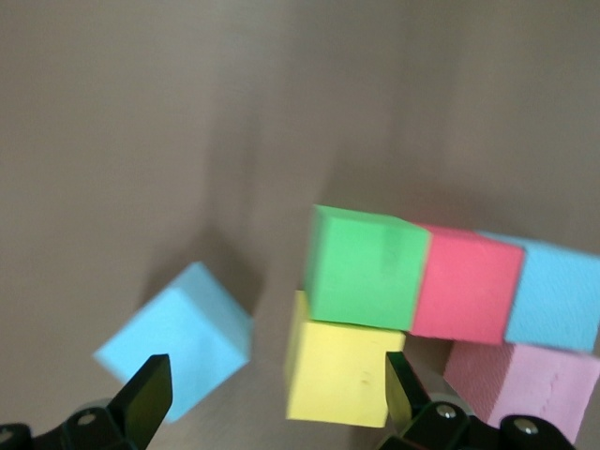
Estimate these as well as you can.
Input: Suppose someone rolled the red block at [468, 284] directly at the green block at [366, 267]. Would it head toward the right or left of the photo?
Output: left
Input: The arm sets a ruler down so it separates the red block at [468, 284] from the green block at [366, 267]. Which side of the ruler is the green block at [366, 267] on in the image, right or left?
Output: left
